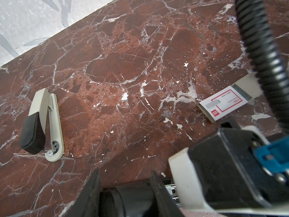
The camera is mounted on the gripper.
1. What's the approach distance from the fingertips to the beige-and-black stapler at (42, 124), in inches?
5in.
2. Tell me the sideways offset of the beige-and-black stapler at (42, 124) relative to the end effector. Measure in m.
0.15m to the left.
